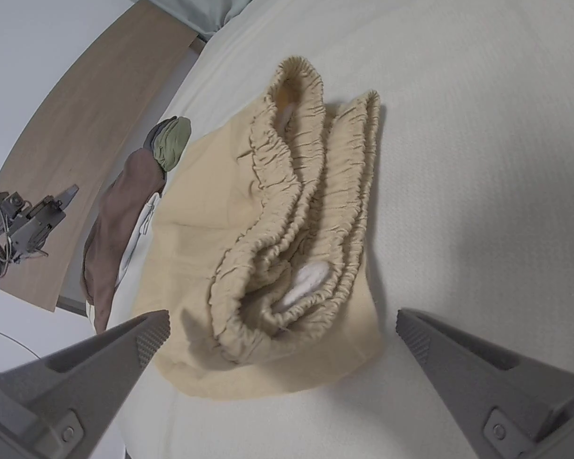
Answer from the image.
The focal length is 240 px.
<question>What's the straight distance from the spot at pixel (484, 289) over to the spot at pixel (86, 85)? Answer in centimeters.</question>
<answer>approximately 126.1 centimeters</answer>
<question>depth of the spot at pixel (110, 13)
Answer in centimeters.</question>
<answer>approximately 76.5 centimeters</answer>
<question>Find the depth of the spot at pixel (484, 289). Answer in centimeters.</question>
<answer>approximately 7.5 centimeters</answer>
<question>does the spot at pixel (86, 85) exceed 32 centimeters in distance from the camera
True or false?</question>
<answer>true</answer>
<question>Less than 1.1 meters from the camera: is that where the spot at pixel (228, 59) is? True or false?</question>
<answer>true</answer>
